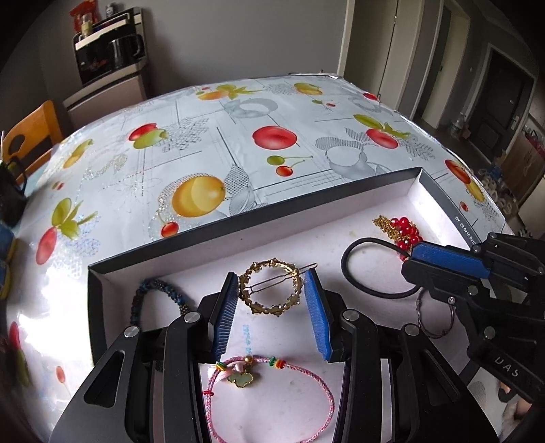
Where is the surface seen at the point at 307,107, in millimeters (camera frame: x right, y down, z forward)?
(58, -196, 308)

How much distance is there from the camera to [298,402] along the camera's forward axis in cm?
9.1

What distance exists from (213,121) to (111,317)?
27.3 centimetres

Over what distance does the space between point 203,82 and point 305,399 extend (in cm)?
136.5

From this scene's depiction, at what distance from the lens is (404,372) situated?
0.047m

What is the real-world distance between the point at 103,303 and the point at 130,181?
0.500ft

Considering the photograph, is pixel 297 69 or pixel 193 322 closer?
pixel 193 322

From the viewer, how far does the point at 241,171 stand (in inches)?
8.09

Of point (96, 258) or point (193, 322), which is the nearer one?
point (193, 322)

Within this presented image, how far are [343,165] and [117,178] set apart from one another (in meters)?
0.270

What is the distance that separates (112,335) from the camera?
0.299 feet

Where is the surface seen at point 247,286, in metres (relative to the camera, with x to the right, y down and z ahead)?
(-0.016, 0.039, 0.129)

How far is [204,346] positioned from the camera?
67 mm

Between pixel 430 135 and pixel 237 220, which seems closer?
pixel 237 220

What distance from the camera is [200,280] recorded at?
0.444ft

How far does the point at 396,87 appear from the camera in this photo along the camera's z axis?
1.523 metres

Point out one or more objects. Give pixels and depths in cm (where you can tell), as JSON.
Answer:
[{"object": "gold round hair clip", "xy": [271, 290], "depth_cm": 13.4}, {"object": "white floor", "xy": [205, 276], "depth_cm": 13.7}, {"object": "fruit-print cloth", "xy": [273, 136], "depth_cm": 24.6}, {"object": "dark beaded bracelet", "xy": [161, 287]}, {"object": "green clover charm", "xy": [240, 380], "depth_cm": 9.8}, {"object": "thin metal bangle", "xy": [436, 314]}]

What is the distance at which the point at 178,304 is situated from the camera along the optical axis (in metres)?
0.122
